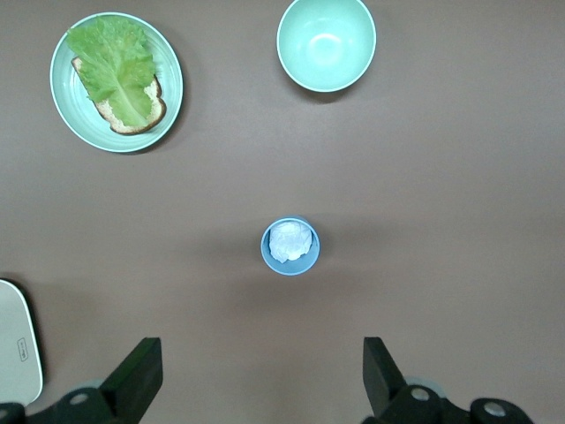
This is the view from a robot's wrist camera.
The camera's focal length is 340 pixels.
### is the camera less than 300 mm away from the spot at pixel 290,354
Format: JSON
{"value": false}

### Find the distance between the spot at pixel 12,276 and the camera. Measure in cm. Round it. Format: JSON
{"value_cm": 59}

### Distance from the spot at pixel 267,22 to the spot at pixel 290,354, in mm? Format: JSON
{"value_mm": 541}

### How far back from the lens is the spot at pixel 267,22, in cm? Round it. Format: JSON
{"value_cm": 51}

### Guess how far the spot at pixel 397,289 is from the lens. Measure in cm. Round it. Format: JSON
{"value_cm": 57}

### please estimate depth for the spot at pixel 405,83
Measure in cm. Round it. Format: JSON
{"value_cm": 52}

